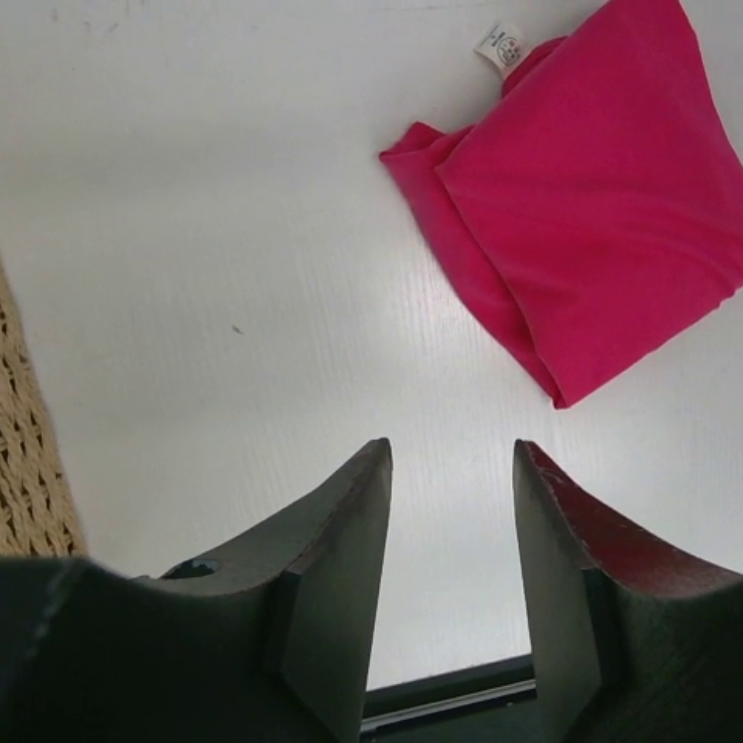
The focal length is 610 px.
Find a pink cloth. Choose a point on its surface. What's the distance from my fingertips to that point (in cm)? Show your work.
Where the fingertips would meet: at (450, 451), depth ≈ 14.9 cm
Pink cloth: at (593, 217), depth ≈ 34.5 cm
Ahead = object depth − fingertip depth = 34.5 − 14.9 = 19.6 cm
Right of the fingertips ≈ 7.9 cm
Down from the fingertips ≈ -11.0 cm
Total distance = √(ahead² + right² + down²) = √(19.6² + 7.9² + (-11.0)²) = 23.8 cm
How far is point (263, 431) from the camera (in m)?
0.39
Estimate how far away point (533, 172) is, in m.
0.33
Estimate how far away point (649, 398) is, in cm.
43.1
